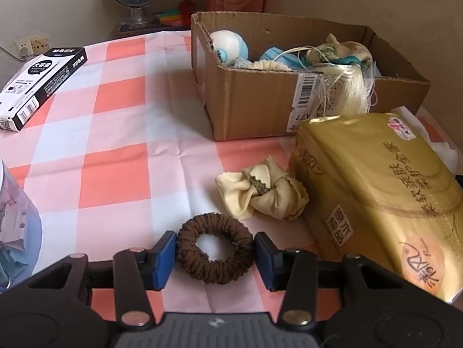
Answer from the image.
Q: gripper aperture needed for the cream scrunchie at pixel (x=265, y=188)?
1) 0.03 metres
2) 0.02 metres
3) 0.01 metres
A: 1)
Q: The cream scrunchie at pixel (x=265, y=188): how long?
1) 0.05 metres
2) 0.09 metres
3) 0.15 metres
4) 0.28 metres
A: 1)
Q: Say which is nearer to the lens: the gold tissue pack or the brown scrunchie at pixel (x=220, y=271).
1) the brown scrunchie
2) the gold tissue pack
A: 2)
